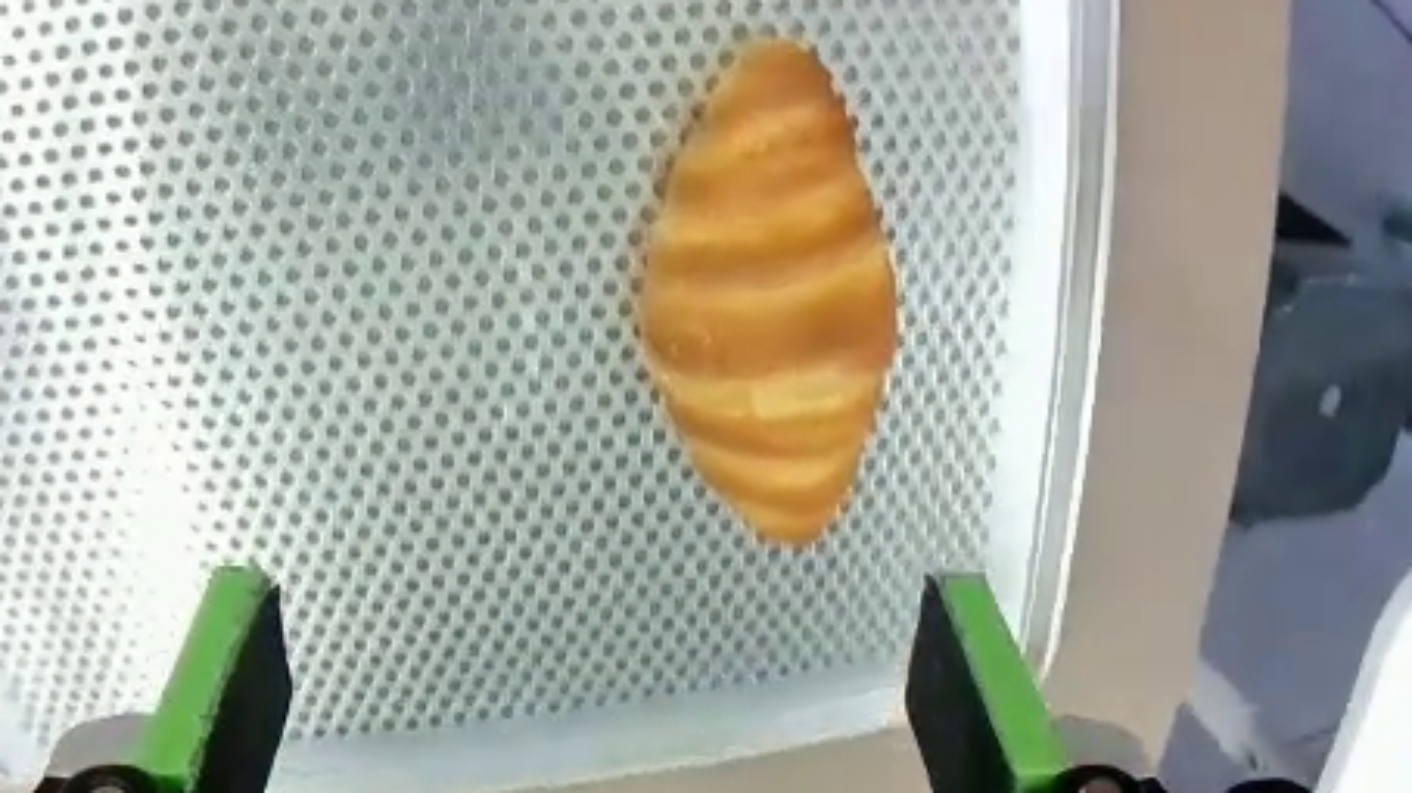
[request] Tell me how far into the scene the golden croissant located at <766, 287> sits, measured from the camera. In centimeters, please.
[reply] It's about 28.4 centimeters away.
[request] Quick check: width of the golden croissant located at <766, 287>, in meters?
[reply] 0.068 meters wide.
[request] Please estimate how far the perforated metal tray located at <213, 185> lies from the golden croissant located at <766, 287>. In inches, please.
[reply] Just about 6.0 inches.
